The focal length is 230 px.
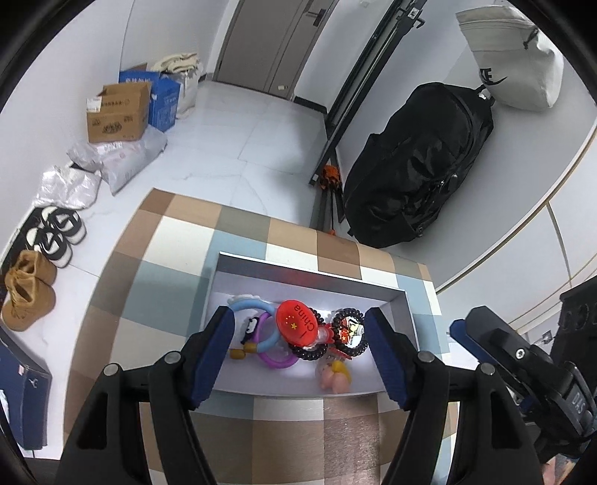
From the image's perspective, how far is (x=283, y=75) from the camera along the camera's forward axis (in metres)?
1.750

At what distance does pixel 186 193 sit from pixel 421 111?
2.756 ft

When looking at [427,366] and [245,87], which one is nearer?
[427,366]

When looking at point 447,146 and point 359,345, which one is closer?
point 359,345

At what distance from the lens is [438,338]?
27.5cm

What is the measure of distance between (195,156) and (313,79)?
1.629 metres

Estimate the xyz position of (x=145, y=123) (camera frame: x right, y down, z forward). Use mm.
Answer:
(-668, -574, 722)

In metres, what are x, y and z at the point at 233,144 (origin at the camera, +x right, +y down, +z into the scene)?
(-0.352, -0.608, 1.132)

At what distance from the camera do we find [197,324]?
183mm

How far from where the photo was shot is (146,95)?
2.059 ft

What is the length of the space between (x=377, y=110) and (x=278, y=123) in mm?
834

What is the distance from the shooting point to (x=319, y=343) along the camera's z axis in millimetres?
199

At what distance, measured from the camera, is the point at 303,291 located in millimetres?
207

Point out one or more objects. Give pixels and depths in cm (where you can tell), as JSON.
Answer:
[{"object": "checkered tablecloth", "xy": [168, 254], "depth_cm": 20.8}, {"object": "cardboard box", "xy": [119, 113]}, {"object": "red round badge", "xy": [296, 322], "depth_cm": 18.5}, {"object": "light blue ring", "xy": [247, 309]}, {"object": "black backpack", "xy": [414, 164], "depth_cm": 38.4}, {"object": "purple ring", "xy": [278, 358]}]

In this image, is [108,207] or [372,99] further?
[372,99]

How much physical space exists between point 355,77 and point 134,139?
183.4cm

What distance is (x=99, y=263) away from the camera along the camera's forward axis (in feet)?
1.719

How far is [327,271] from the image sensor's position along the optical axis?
10.94 inches
